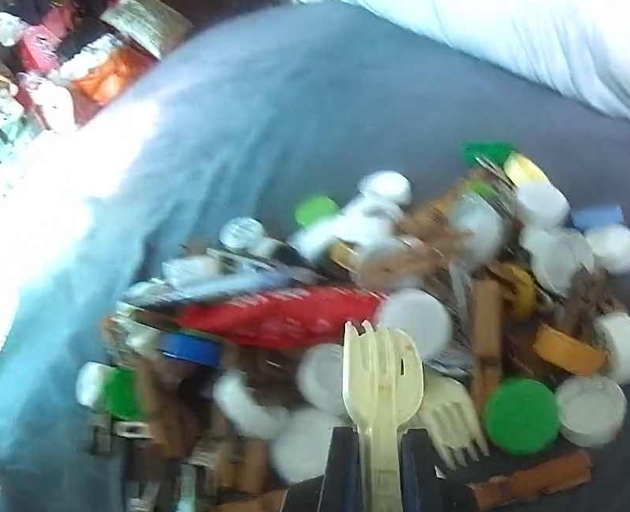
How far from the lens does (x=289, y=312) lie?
0.727ft

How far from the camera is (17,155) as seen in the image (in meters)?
1.452

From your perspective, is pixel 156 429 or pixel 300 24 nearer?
pixel 156 429

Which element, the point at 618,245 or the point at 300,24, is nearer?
the point at 618,245

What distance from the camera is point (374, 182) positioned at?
33.7 centimetres

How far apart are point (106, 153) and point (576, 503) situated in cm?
78.9

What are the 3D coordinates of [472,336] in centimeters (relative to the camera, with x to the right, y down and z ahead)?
(6.8, 3.4, 19.7)

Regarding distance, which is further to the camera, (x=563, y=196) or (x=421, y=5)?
(x=421, y=5)

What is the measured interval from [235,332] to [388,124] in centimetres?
27.4

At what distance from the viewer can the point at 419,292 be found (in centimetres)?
20.8

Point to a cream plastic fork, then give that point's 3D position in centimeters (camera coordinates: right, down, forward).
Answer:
[380,392], at (1.7, 3.7, 12.5)

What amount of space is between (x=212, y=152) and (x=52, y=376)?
0.995 feet

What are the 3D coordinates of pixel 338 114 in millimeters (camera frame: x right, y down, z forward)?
(21, -145, 477)

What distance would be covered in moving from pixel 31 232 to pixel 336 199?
1.650ft

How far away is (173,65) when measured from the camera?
107.8cm

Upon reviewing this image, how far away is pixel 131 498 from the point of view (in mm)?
215

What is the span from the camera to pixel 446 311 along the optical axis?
0.202 metres

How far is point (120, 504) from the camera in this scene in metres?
0.215
